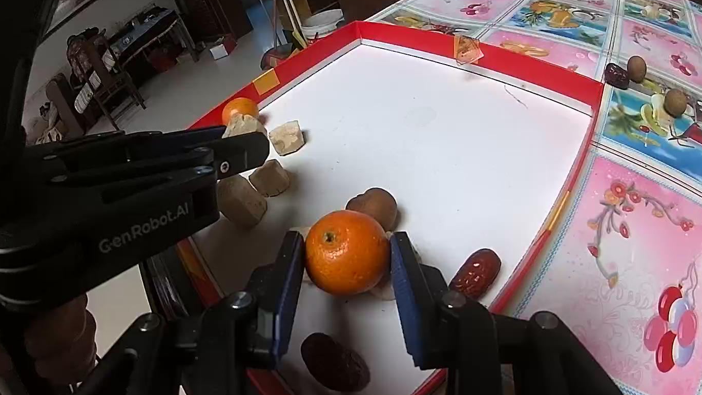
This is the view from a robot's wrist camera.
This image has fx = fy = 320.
[request] Does a 2 centimeters opening suffice to grasp the orange at (x=347, y=245) across its width?
[reply] No
[request] What depth does the camera see the orange at (x=347, y=245) at, in centimetres? Leave out the unit.
[reply] 10.6
